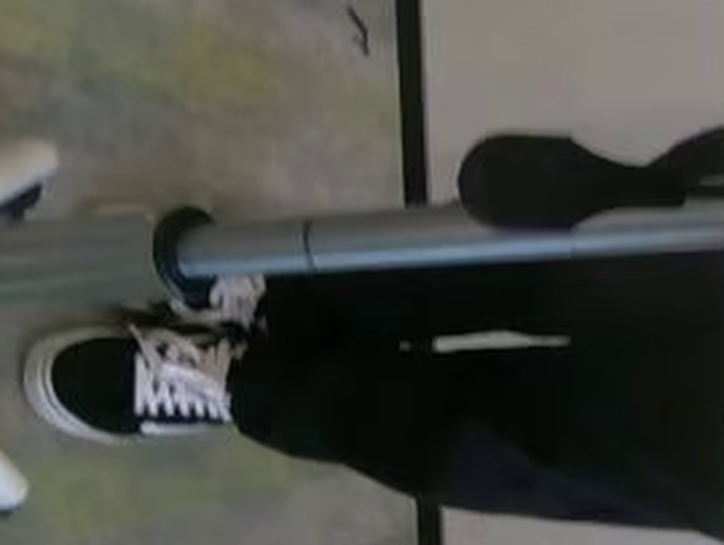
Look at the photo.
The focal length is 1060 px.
What distance is the spot at pixel (703, 28) from the camera at? Give it in m. Number only.

1.374

What distance is the spot at pixel (84, 323) from the camera at? Give it in m. Number only.

1.100

What distance is the spot at pixel (545, 285) from the camera at? Give it in m. Number only.

0.875

What distance is the spot at pixel (113, 22) from the camera at? Give it in m. Number only.

1.151

What distance is the spot at pixel (172, 492) from the camera at? Give it in m. Number only.

1.174

What distance is the spot at pixel (172, 540) from the camera at? Give it in m. Number only.

1.169

What's the as-the-crow-flies distance from the spot at pixel (545, 285) to the spot at pixel (113, 22)? Give it in m. Number only.

0.559

what is distance of the spot at pixel (146, 457) to the camera
Give it in m. Number only.

1.150

